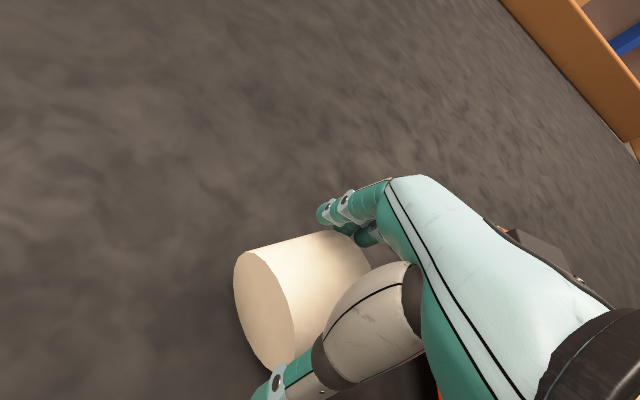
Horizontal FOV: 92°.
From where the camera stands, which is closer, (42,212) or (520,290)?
(520,290)

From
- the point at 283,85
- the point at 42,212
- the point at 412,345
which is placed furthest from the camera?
the point at 283,85

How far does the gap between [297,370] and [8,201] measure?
191 millimetres

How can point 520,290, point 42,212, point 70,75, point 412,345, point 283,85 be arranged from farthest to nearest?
point 283,85 → point 70,75 → point 42,212 → point 412,345 → point 520,290

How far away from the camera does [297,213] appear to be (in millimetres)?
287

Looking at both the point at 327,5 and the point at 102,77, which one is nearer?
the point at 102,77

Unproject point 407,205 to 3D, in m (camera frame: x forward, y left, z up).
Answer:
(0.116, -0.033, -0.002)

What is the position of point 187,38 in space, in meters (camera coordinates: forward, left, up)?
(0.300, 0.127, 0.155)

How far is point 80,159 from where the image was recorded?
20.8cm

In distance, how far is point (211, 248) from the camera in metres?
0.231

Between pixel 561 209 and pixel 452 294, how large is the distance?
0.759 metres

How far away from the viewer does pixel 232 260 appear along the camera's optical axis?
0.236 metres

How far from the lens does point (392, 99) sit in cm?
46.6

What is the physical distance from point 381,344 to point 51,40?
30.2 cm

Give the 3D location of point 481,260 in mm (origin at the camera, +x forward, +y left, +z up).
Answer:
(80, -41, -16)

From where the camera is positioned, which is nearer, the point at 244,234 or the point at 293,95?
the point at 244,234

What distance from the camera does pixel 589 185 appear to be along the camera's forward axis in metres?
0.861

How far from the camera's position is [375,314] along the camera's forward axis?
95mm

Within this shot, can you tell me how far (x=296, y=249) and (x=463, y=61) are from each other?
27.92 inches

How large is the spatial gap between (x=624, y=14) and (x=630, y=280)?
2.497 m

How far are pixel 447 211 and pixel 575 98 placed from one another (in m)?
1.605

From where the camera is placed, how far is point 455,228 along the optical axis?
9.6 cm

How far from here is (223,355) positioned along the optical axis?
20.7 centimetres
